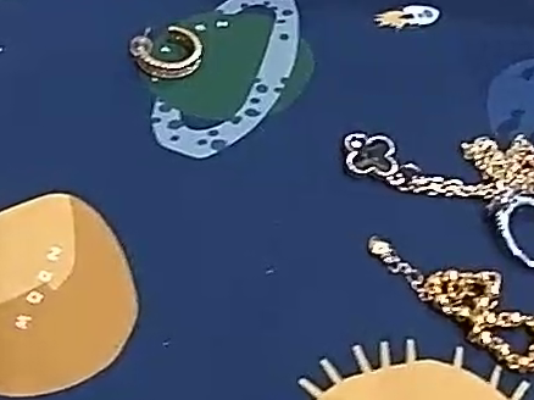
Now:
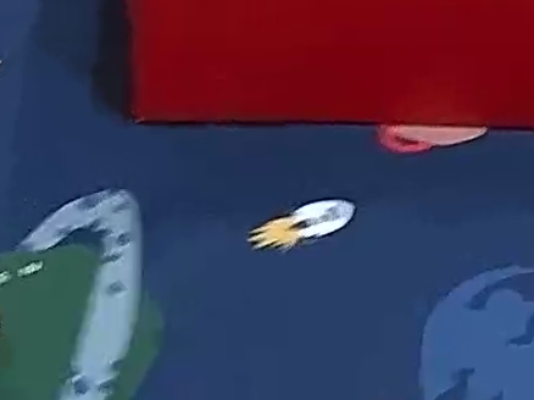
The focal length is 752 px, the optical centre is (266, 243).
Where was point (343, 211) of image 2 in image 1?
[433, 13]
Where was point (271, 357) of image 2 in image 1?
[390, 85]
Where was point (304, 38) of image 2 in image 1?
out of view
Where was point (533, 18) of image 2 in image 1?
out of view
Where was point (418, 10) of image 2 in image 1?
out of view
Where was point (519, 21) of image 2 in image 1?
out of view
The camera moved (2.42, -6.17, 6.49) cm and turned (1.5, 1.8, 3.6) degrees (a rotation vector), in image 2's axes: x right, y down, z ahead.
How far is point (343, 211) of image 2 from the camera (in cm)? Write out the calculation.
In image 1: (433, 13)
Lens distortion: too large to triangulate
Depth by eye ~ 16.2 cm
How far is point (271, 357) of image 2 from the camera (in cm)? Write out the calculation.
In image 1: (390, 85)
Lens distortion: small
Without the rotation = (390, 85) rotated by (-1.5, -1.8, -3.6) degrees = (356, 99)
Parallax in y = 99 - 357 = -258 px
Pixels from centre = 99 - 243 = -144 px
Depth = (focal length * move down - pixels from centre * move ahead) / parallax = (752 * (-6.17) - (-144) * 6.49) / (-258) = (-4639.84 - (-934.56)) / (-258) = -3705.28 / (-258) = 14.4 cm
